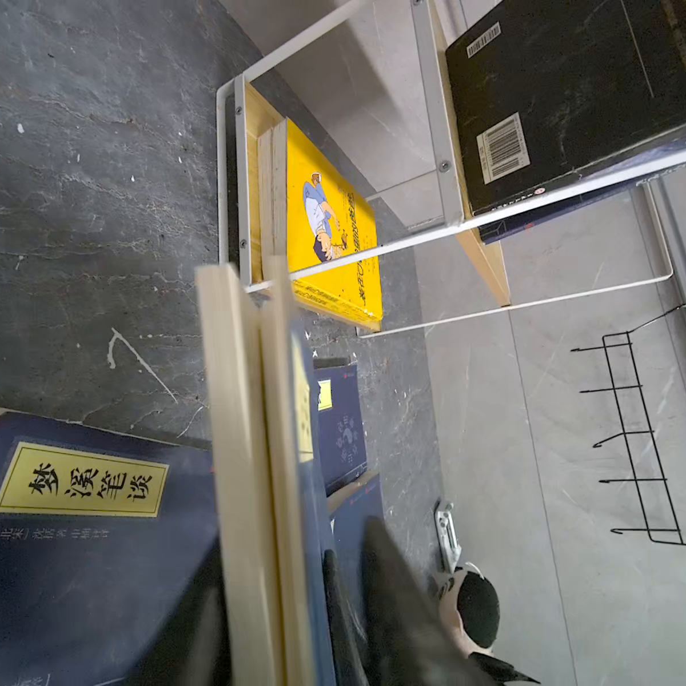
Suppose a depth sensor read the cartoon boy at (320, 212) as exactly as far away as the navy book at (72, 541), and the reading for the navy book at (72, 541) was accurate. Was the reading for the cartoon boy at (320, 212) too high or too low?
too low
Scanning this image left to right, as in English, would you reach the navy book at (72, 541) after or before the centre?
before
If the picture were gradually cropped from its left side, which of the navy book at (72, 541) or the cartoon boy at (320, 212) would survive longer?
the cartoon boy
